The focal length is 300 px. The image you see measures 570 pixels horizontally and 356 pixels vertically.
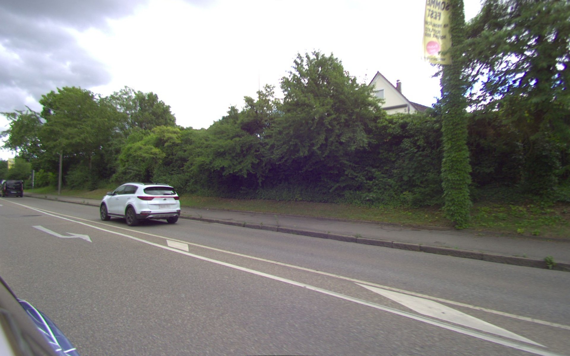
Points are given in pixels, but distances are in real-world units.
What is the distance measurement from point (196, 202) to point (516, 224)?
1020cm

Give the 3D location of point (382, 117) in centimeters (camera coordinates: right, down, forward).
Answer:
(455, -259, 1323)

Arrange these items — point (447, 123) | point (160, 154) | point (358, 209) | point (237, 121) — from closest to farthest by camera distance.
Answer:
point (447, 123) < point (358, 209) < point (237, 121) < point (160, 154)

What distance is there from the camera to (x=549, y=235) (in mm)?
7667

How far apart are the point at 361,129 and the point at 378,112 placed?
4.40 ft

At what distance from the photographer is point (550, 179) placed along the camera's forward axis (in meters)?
9.44

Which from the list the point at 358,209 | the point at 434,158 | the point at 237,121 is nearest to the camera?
the point at 434,158

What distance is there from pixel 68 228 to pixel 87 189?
33372mm

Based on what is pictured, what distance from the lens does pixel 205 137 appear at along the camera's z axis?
62.4ft

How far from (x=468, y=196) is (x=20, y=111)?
55.0 metres

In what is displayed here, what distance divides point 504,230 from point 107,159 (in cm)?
3850

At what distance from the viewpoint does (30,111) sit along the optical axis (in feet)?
141

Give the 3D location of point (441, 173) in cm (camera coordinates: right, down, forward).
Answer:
(630, -13, 1161)

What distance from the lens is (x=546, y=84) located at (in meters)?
7.90

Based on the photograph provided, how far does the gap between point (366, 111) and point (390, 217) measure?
5.22m

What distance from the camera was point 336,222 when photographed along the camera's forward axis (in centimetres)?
1096

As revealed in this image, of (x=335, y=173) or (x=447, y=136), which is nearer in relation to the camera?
(x=447, y=136)

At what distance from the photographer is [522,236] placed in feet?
25.3

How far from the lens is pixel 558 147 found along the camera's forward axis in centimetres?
938

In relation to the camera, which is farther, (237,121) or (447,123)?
(237,121)

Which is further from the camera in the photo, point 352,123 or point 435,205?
point 352,123

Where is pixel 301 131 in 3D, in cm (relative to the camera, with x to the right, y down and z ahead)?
(87, -186, 1244)

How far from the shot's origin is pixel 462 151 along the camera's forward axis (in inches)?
351
